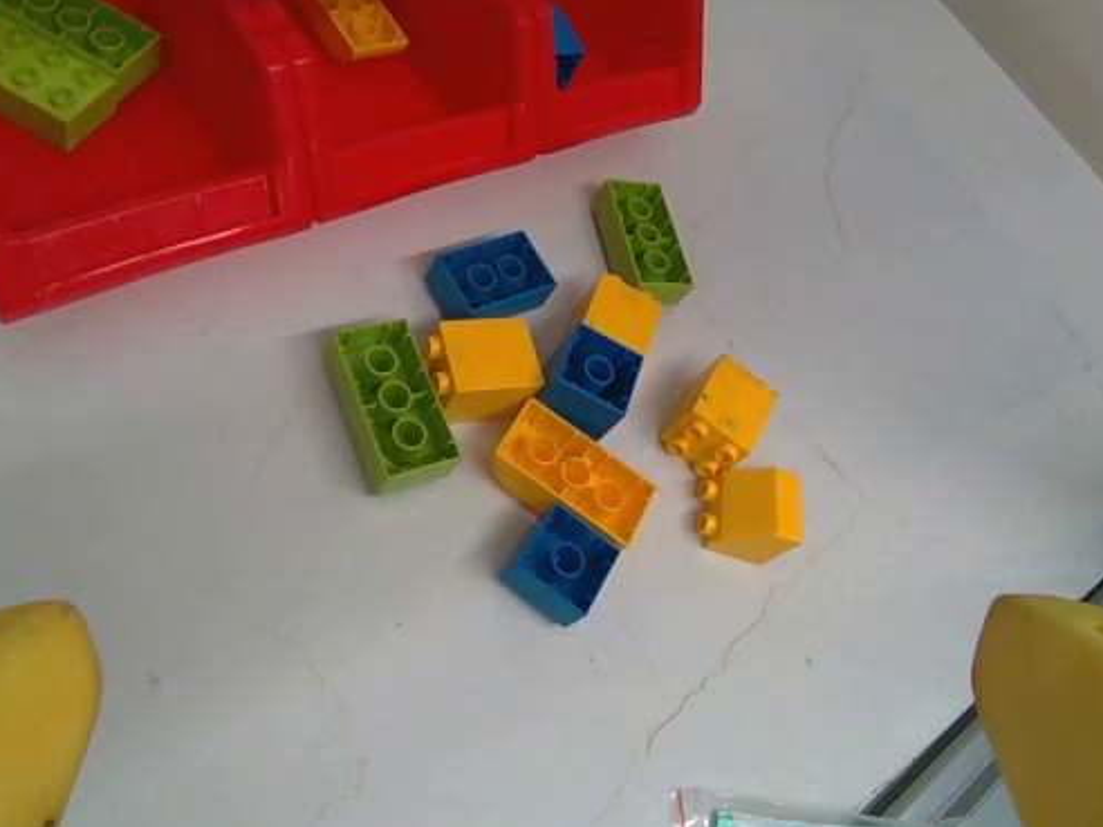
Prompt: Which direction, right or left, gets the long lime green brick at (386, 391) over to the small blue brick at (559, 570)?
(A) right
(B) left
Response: A

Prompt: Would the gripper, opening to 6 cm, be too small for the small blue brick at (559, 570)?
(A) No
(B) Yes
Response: A

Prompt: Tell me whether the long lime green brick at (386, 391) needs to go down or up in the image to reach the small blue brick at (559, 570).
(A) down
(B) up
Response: A

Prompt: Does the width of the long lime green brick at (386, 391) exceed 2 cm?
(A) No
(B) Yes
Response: B

